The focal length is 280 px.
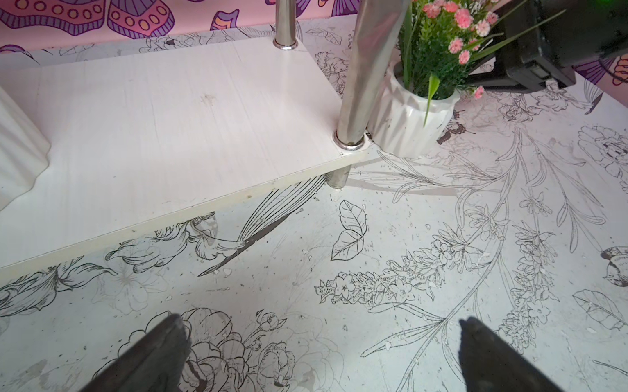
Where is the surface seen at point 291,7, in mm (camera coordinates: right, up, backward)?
(-25, 201, -300)

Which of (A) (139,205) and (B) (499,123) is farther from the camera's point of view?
(B) (499,123)

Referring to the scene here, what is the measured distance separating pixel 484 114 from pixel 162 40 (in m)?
0.507

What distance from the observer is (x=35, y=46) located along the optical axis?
0.400m

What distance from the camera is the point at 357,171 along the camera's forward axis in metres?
0.323

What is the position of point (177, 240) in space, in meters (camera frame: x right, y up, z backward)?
(-0.125, -0.037, -0.263)

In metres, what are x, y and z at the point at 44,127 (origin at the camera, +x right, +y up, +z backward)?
(-0.225, 0.055, -0.236)

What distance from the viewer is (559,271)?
0.281 m

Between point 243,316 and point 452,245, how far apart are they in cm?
21.2

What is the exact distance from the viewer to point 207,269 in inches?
9.94

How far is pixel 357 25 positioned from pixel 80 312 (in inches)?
11.44

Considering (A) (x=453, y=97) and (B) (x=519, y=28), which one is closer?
(B) (x=519, y=28)

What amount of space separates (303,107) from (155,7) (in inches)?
13.34

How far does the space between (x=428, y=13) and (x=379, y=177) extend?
0.163 m

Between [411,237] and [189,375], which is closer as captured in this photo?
[189,375]

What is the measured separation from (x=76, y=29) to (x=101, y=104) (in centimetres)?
26.9

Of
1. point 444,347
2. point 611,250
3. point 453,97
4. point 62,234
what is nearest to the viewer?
point 62,234

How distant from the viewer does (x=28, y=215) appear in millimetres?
197

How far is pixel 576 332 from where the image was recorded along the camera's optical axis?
0.829 feet

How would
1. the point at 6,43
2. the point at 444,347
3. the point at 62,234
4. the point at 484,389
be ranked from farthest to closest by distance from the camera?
the point at 6,43 → the point at 444,347 → the point at 62,234 → the point at 484,389

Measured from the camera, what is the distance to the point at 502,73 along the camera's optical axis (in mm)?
243

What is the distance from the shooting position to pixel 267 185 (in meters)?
0.231

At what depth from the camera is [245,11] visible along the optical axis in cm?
48.1
